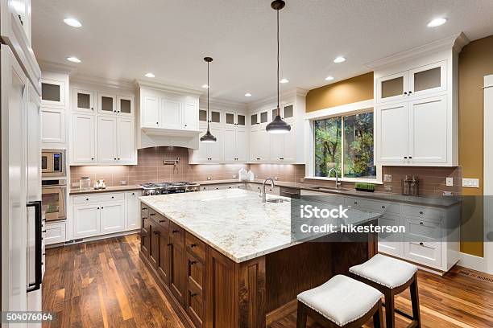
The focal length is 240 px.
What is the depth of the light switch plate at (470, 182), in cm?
302.1
